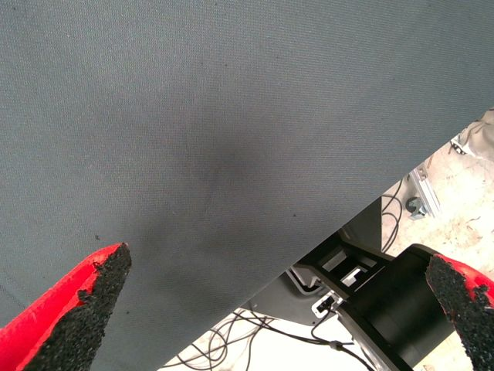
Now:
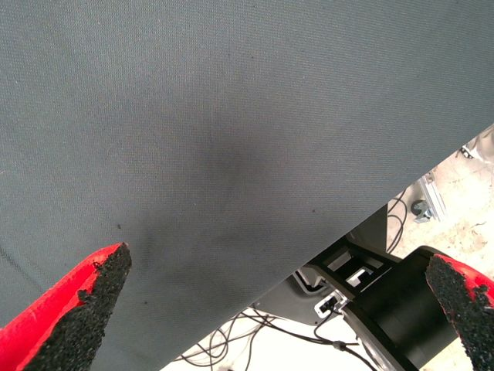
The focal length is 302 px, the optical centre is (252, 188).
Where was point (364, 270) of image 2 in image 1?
[359, 269]
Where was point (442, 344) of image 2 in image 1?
[436, 341]
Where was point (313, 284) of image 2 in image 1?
[309, 285]
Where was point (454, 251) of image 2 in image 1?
[450, 247]
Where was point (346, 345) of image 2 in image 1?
[343, 344]
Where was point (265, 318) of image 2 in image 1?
[262, 319]
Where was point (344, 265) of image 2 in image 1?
[339, 265]
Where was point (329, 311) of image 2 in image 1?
[327, 311]
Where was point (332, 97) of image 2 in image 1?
[308, 101]
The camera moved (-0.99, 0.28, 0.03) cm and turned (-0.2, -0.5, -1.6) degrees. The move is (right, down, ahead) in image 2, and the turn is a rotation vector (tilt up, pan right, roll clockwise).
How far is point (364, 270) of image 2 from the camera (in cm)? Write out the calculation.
Match in image 1: (359, 269)
Lens distortion: small
With the camera's turn undone = (359, 269) rotated by (0.2, 0.5, 1.6) degrees = (360, 271)
Disparity in x = 360 - 364 = -4 px, too small to triangulate
Estimated depth ~ 72.2 cm
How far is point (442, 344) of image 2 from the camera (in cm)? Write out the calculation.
Match in image 1: (436, 341)
Lens distortion: small
With the camera's turn undone = (436, 341) rotated by (0.2, 0.5, 1.6) degrees = (435, 346)
Disparity in x = 435 - 442 = -7 px, too small to triangulate
Estimated depth ~ 39.7 cm
